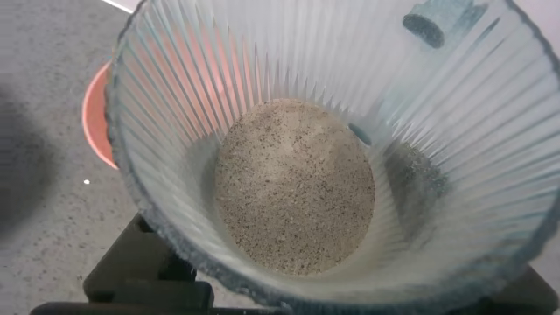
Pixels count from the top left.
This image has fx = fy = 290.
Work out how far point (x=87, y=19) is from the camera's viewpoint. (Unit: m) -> ~0.372 meters
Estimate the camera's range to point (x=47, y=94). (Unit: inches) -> ~12.9 inches
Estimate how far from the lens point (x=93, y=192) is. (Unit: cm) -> ~30.0 centimeters
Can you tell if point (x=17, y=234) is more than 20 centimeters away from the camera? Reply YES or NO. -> YES
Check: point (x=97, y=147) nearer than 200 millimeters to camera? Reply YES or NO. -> NO
